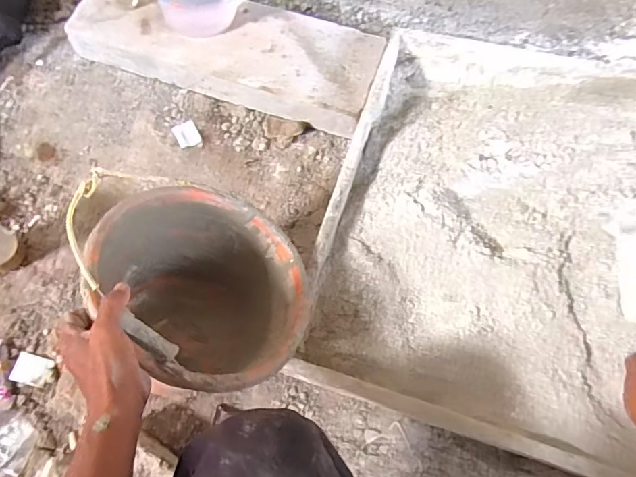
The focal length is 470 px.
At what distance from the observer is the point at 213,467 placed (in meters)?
0.39

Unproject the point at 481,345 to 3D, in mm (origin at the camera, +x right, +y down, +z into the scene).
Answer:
(218, 144, 652)

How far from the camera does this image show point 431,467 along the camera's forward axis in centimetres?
70.0

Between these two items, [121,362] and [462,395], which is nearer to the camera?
[121,362]

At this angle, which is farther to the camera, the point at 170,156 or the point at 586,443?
the point at 170,156

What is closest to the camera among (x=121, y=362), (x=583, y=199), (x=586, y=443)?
(x=121, y=362)

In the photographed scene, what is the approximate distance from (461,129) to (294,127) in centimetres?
29.5

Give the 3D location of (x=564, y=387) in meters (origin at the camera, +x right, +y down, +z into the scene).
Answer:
(0.309, 0.186, 0.616)

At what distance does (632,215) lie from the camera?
664 millimetres

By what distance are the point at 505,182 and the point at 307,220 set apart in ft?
1.06

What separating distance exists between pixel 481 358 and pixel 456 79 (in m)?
0.49

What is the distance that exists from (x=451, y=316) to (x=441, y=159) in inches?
9.77

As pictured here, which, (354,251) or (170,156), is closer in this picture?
(354,251)

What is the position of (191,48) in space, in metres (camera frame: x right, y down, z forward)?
(-0.227, -0.341, 0.824)

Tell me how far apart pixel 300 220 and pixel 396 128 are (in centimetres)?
23.0

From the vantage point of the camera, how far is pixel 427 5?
0.89m

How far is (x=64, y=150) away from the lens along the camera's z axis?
2.803ft

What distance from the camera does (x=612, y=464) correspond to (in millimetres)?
587

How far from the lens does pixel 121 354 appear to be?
439 millimetres

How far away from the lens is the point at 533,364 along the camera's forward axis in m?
0.63

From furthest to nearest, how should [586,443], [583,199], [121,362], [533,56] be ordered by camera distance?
1. [533,56]
2. [583,199]
3. [586,443]
4. [121,362]

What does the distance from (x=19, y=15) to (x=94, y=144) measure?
0.36 metres

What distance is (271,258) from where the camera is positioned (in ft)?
2.23
